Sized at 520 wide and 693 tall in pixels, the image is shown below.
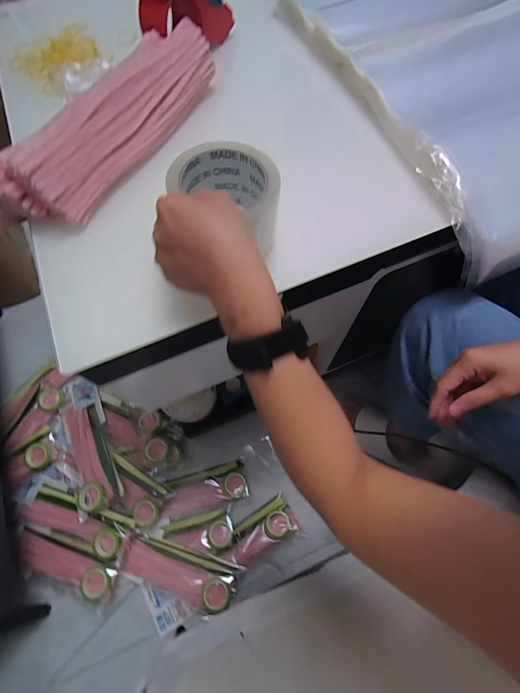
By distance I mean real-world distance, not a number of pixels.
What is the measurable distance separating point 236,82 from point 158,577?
3.261 feet

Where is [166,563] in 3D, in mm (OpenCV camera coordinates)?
(-208, 489, 622)

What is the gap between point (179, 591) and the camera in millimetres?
604

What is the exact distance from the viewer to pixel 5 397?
835 millimetres

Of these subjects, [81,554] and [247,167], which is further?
[81,554]

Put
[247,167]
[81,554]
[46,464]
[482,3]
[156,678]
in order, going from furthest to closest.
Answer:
1. [46,464]
2. [81,554]
3. [482,3]
4. [156,678]
5. [247,167]

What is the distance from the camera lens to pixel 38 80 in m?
0.474

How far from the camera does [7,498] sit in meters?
0.699

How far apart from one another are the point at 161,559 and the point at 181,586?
0.070m

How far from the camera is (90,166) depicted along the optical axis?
339mm

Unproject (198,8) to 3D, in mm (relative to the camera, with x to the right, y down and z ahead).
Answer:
(-86, -469, 457)

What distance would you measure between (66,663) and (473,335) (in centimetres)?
98.6

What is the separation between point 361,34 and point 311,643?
31.29 inches

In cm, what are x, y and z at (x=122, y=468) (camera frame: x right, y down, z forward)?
(-33.1, 30.2, 69.2)

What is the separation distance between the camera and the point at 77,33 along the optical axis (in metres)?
0.537

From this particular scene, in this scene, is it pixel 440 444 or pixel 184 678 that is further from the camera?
pixel 440 444

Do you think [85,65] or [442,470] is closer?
[85,65]

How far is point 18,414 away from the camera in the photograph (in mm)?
781

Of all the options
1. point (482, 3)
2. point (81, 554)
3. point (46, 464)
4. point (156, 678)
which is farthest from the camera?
point (46, 464)

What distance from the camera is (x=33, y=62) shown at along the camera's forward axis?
19.83 inches

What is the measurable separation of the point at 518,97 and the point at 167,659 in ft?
2.717

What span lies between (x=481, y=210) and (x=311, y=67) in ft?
1.323

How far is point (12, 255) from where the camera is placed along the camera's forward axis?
2.951ft
